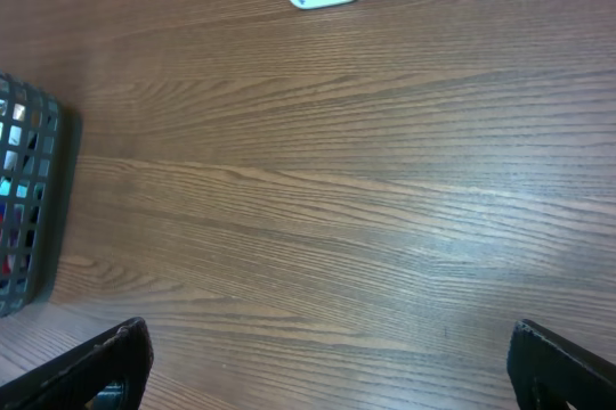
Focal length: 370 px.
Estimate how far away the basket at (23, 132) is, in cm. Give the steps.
Actual size ≈ 33.5 cm
Edge pixels: (22, 82), (22, 306)
Size in pixels = 306 - 82 = 224 px
Distance = focal length · actual size / size in pixels = 370 · 33.5 / 224 = 55.3 cm
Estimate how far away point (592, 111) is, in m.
0.331
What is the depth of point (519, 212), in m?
0.343
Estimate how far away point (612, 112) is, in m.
0.325
